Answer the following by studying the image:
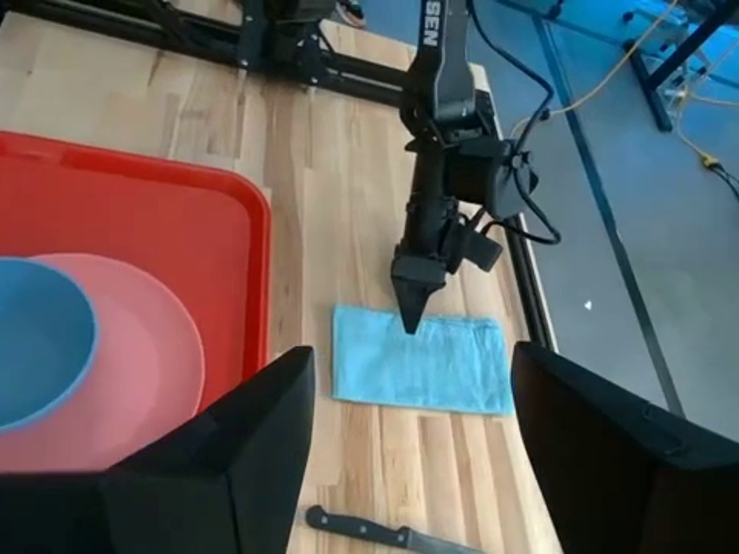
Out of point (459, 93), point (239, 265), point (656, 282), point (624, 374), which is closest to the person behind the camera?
point (459, 93)

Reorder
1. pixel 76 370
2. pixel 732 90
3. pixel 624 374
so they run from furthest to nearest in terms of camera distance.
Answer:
pixel 732 90, pixel 624 374, pixel 76 370

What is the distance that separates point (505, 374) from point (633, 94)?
314.9cm

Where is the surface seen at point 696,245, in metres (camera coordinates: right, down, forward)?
(1.662, -0.161, 2.529)

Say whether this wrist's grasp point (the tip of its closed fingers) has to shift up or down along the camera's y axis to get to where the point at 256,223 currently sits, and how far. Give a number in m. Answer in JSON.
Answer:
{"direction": "up", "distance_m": 0.084}

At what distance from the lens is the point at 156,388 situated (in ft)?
1.583

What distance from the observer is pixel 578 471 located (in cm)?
7.7

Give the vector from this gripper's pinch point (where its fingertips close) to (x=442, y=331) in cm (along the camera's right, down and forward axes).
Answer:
(8.3, 5.1, 52.8)

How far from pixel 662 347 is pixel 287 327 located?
2011 mm

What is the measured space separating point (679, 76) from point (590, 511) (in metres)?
4.046

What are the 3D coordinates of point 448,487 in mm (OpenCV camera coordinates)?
(87, 230, 545)

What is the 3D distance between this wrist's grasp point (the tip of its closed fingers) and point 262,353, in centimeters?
43.7

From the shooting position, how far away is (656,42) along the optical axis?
3468mm

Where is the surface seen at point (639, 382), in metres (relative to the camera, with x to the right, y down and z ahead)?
(1.044, 0.407, 1.926)

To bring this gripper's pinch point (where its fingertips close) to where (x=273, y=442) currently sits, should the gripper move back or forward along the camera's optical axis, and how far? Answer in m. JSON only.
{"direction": "back", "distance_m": 0.037}

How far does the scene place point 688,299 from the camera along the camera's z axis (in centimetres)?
229.5

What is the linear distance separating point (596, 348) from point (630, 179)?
116.2cm

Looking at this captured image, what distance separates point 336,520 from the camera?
478 mm

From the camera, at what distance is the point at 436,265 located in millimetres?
526

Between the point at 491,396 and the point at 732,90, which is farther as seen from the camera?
the point at 732,90

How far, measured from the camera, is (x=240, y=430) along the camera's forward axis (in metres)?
0.066

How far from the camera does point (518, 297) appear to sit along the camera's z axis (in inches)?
28.31

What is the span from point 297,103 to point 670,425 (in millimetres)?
759

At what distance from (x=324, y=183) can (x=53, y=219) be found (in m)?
0.330

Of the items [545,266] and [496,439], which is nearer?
[496,439]

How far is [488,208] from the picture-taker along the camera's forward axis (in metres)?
0.494
